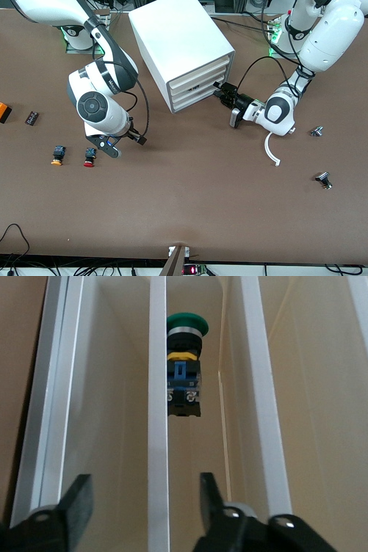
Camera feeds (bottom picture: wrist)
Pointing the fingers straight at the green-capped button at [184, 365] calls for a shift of 0.025m to the right and 0.068m up.
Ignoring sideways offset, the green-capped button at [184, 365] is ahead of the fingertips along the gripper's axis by 0.053m.
